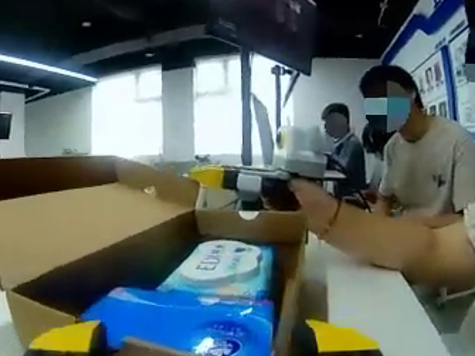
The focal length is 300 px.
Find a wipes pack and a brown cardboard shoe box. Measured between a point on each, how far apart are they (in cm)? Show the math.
Wipes pack: pixel (224, 268), depth: about 26.2 cm
Brown cardboard shoe box: pixel (73, 227), depth: about 25.3 cm
Offset in the image plane: about 14.2 cm
Depth offset = 26.2 - 25.3 = 0.9 cm
Total distance = sqrt(offset in the image plane^2 + depth offset^2) = sqrt(14.2^2 + 0.9^2) = 14.2 cm
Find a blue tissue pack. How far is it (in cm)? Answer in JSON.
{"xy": [230, 329], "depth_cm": 16.1}
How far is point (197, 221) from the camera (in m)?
0.40
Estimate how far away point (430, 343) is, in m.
0.18
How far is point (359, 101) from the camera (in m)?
3.82
